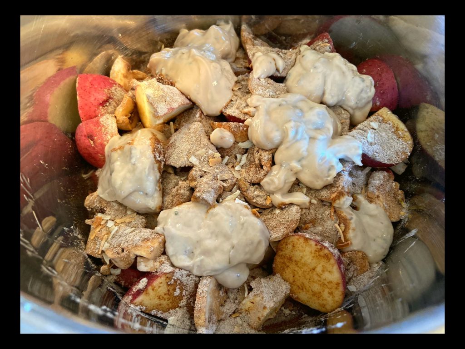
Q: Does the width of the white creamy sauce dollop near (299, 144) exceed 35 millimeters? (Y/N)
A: Y
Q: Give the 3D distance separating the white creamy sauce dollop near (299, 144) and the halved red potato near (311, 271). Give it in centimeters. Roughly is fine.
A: 7 centimeters
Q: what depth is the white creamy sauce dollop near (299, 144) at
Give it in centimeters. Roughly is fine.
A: 25 centimeters
